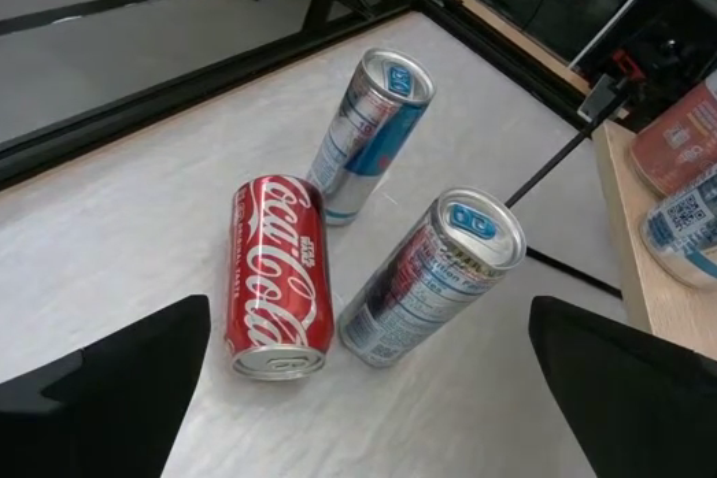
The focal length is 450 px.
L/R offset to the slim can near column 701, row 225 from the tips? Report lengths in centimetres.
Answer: 17.2 cm right or so.
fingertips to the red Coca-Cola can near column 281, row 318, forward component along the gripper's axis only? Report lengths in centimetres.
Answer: Roughly 11.0 cm.
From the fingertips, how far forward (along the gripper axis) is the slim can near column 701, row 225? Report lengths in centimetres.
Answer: Roughly 10.7 cm ahead of the tips.
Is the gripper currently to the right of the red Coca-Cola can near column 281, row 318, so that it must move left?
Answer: yes
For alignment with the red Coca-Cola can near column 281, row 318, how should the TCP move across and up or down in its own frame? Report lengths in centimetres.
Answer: Move 3.4 cm left and 6.6 cm down.
